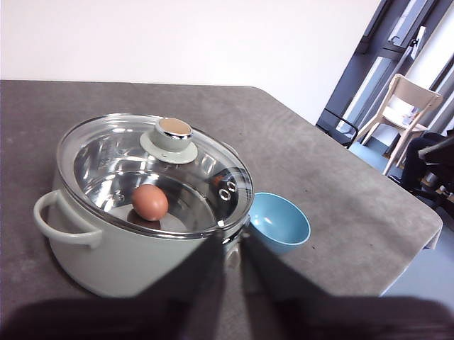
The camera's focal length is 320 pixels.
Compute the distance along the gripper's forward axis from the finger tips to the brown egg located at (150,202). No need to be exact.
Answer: 0.27 m.
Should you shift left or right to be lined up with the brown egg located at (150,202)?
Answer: Left.
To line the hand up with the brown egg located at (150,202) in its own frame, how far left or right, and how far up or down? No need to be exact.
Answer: 0.11 m left / 0.12 m down.
